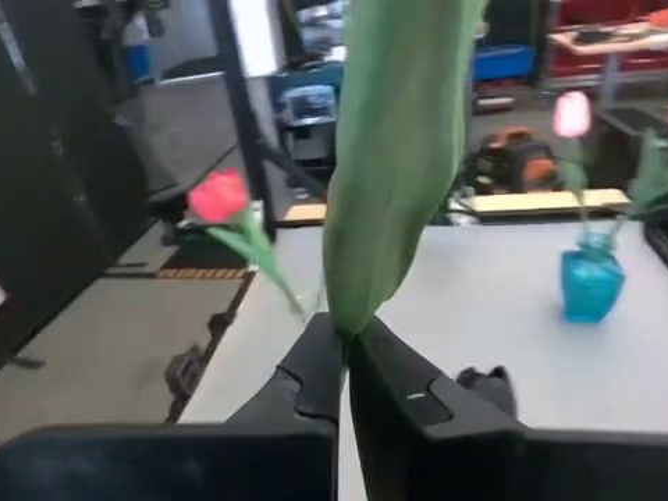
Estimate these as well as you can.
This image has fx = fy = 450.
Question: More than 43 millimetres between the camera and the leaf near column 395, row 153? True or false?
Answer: true

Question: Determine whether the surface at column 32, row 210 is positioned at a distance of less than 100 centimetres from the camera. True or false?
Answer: false

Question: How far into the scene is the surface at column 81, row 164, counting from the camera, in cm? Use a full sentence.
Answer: The surface at column 81, row 164 has a depth from the camera of 252.8 centimetres.

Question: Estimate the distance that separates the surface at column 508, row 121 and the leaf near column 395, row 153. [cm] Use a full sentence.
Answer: The estimated distance from the leaf near column 395, row 153 to the surface at column 508, row 121 is 395.1 centimetres.

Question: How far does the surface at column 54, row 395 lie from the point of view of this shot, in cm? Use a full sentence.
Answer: In camera coordinates, the surface at column 54, row 395 has a depth of 184.2 centimetres.

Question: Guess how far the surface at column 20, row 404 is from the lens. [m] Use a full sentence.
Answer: The surface at column 20, row 404 appears at a camera distance of 1.821 metres.

